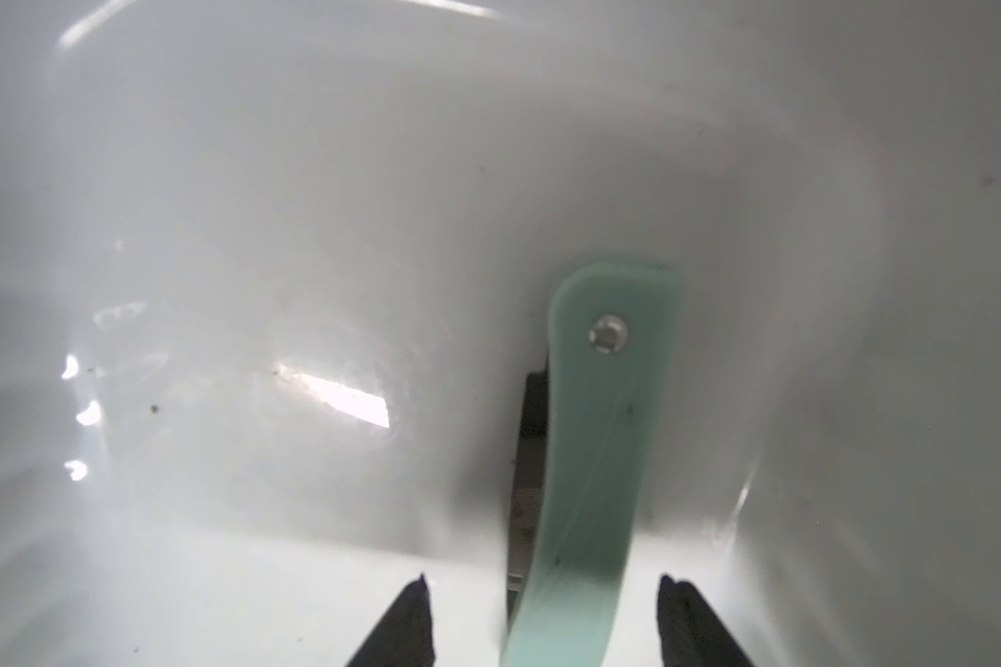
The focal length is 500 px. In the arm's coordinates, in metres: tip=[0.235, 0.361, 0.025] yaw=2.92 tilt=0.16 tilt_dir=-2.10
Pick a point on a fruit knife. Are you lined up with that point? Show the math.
Fruit knife: at (582, 491)
Going straight down, the gripper lands at: (561, 603)
Error right in the image ≈ 0.004 m
Error up in the image ≈ 0.022 m
Image right, in the arm's axes = (cos(yaw), sin(yaw)) = (cos(2.92), sin(2.92)) = (-0.976, 0.220)
Image up, in the arm's axes = (-sin(yaw), cos(yaw)) = (-0.220, -0.976)
Move = error right · image right + error up · image up = 0.004 · (-0.976, 0.220) + 0.022 · (-0.220, -0.976) = (-0.009, -0.021) m
New position = tip + move = (0.235, 0.361) + (-0.009, -0.021) = (0.226, 0.340) m
Distance to move = √((-0.009)² + (-0.021)²) = 0.023 m
Lined up (within 0.02 m)? 0.023 ≥ 0.02, so no
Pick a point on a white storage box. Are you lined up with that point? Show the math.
White storage box: at (214, 214)
Going straight down, the gripper lands at: (561, 603)
Error right in the image ≈ -0.052 m
Error up in the image ≈ 0.069 m
Image right, in the arm's axes = (cos(yaw), sin(yaw)) = (cos(2.92), sin(2.92)) = (-0.976, 0.220)
Image up, in the arm's axes = (-sin(yaw), cos(yaw)) = (-0.220, -0.976)
Move = error right · image right + error up · image up = -0.052 · (-0.976, 0.220) + 0.069 · (-0.220, -0.976) = (0.036, -0.079) m
New position = tip + move = (0.235, 0.361) + (0.036, -0.079) = (0.271, 0.282) m
Distance to move = √(0.036² + (-0.079)²) = 0.087 m
Lined up (within 0.02 m)? 0.087 ≥ 0.02, so no
